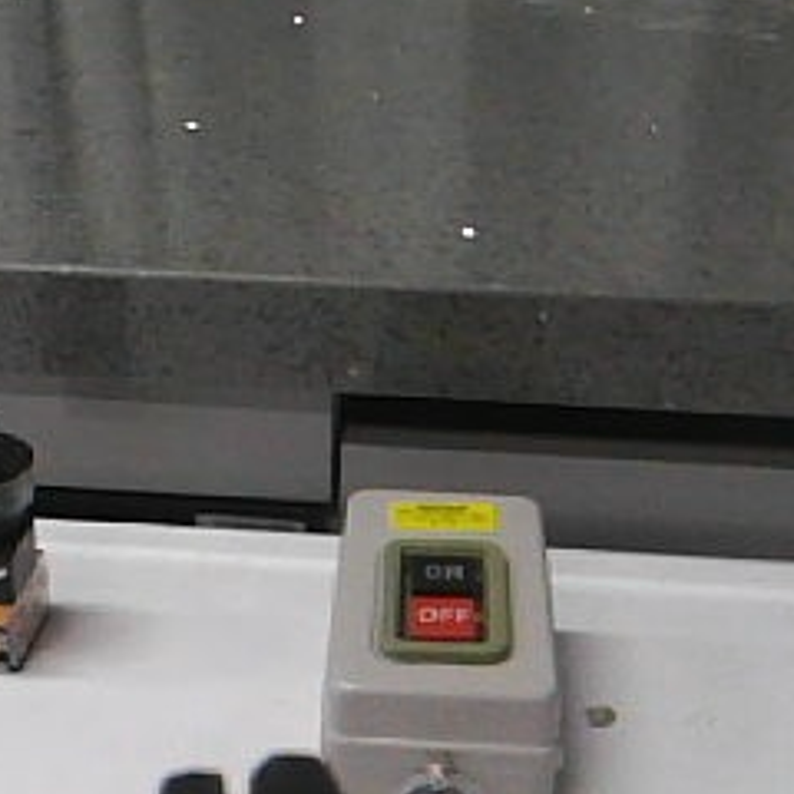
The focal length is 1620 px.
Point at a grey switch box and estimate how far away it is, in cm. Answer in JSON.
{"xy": [444, 712], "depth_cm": 39.9}
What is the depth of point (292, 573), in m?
0.537
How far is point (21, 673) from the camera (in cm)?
49.1
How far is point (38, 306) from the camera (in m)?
0.525
